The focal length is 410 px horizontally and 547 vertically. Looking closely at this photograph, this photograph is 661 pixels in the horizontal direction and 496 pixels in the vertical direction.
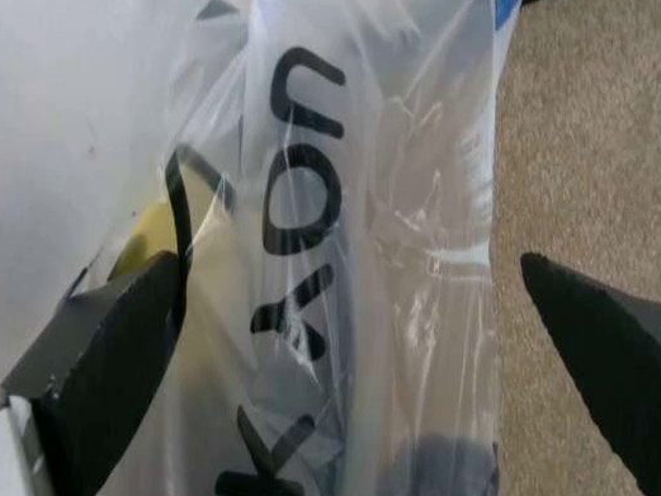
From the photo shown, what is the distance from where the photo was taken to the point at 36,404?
0.065m

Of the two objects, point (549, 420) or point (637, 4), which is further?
point (637, 4)

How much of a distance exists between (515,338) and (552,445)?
63 mm

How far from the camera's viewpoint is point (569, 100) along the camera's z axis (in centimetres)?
39.3

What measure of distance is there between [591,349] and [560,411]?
25.2cm

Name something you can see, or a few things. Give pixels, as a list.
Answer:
- printed bag (324, 268)

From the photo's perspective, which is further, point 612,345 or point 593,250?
point 593,250

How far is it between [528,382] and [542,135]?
0.172m

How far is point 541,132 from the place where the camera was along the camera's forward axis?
38.8cm

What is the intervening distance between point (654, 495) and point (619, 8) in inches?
17.17

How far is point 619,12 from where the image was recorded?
1.332 ft

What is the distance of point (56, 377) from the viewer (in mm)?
68

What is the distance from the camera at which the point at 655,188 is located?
14.08 inches

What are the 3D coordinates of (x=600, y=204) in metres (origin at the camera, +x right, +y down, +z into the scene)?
(0.227, -0.027, 0.359)

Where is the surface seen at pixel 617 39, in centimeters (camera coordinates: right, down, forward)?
(26.6, -14.5, 40.0)

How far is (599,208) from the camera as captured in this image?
0.359 meters

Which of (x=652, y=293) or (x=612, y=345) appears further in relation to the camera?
(x=652, y=293)

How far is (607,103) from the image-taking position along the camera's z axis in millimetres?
386
